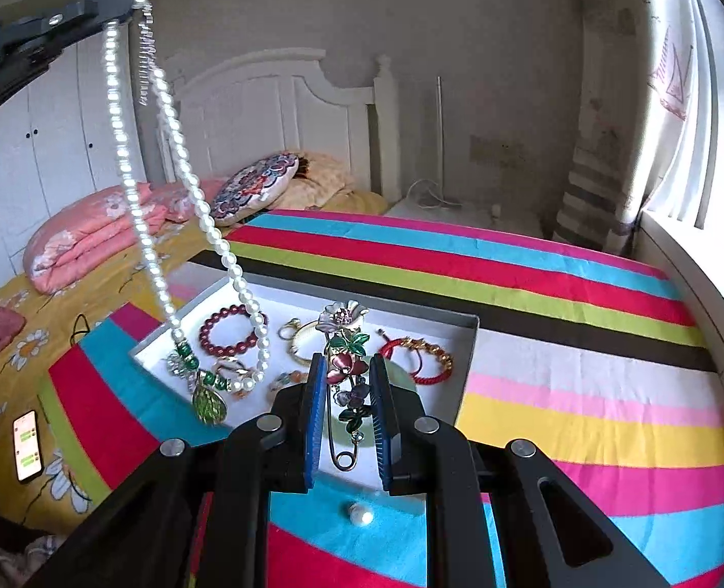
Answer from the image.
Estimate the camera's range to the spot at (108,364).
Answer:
~0.277 metres
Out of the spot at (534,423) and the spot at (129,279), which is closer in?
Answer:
The spot at (534,423)
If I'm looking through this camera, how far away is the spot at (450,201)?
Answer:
~1.094 metres
